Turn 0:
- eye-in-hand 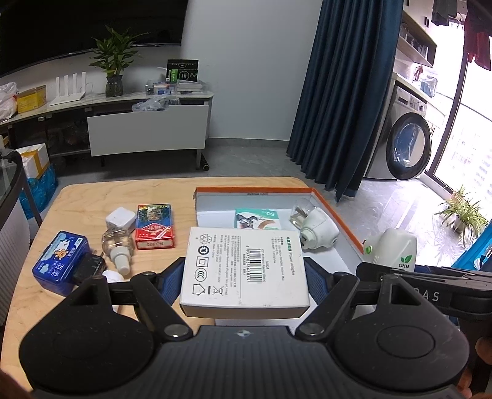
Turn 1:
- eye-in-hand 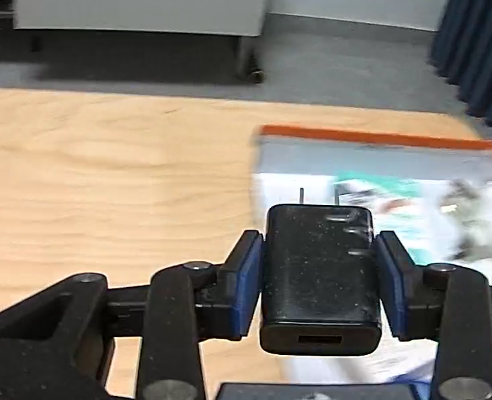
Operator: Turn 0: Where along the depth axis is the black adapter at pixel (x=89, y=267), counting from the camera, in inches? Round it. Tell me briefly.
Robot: I'd estimate 9 inches.
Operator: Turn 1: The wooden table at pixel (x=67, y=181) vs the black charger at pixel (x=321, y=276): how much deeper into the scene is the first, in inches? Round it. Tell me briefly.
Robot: Around 10 inches deeper.
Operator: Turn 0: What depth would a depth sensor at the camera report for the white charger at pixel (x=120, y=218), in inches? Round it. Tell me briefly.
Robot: Somewhere near 12 inches.
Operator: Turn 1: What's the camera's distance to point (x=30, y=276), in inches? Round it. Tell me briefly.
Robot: The camera is 13 inches from point (x=30, y=276).
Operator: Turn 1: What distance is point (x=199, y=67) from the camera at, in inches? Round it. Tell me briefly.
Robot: The camera is 55 inches from point (x=199, y=67).
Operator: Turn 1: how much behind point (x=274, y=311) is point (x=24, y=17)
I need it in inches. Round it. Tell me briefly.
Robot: That's about 35 inches.
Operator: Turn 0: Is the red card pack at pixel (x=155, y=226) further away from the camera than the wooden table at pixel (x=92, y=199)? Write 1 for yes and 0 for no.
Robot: 0
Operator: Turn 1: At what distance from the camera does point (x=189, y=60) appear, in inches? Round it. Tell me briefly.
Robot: Around 56 inches.
